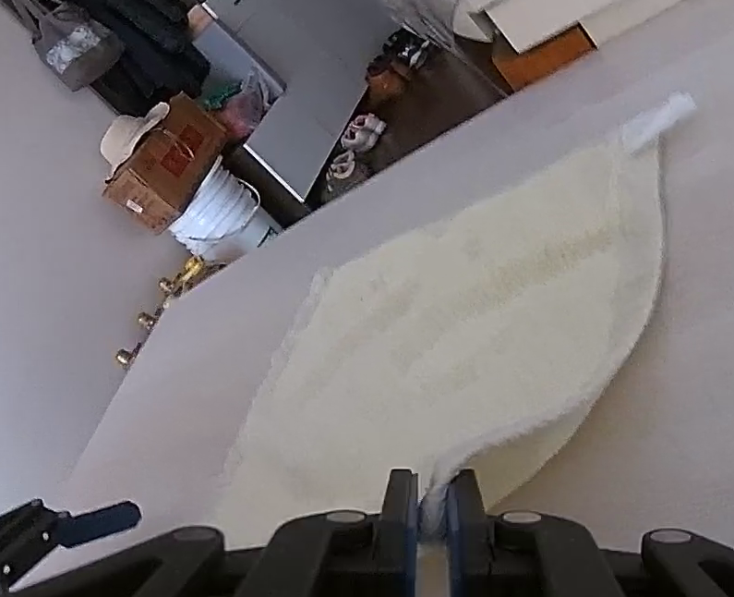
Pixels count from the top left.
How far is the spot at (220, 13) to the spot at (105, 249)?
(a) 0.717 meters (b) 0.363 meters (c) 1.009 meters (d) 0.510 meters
(c)
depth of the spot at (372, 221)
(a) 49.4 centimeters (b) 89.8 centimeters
(a)
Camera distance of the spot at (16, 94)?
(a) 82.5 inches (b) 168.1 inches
(a)
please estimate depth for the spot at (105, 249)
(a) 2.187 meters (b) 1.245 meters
(a)
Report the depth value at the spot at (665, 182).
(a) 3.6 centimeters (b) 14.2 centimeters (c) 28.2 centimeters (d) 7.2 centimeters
(c)
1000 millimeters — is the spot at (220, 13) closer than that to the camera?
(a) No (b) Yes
(a)
